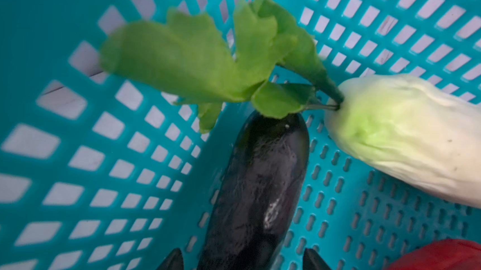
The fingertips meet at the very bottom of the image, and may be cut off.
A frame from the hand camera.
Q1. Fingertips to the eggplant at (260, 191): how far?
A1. 1.5 inches in a straight line.

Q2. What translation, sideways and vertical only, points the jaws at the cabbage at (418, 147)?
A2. 3.3 inches to the right and 1.9 inches up to line up with the cabbage at (418, 147).

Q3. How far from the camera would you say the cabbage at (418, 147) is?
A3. Roughly 3.6 inches from the viewpoint.

